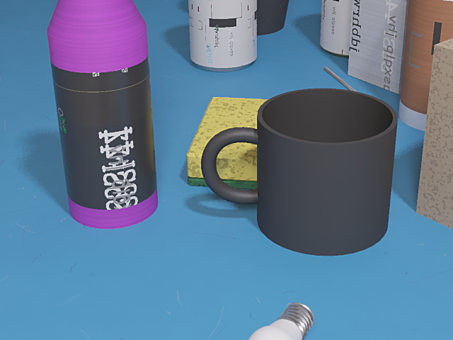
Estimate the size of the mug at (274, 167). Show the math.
Physical span ≈ 12.1 cm
Endpoints: (201, 160), (391, 178)
Apparent span = sqrt((391 - 201)^2 + (178 - 160)^2) = 191 px
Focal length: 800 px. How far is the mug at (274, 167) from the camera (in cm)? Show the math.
Depth = focal length * physical span / apparent span = 800 * 12.1 / 191 = 50.7 cm
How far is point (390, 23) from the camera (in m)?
0.714
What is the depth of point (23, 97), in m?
0.741
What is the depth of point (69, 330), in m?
0.442
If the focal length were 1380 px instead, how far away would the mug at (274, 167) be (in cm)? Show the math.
Depth = focal length * physical span / apparent span = 1380 * 12.1 / 191 = 87.4 cm
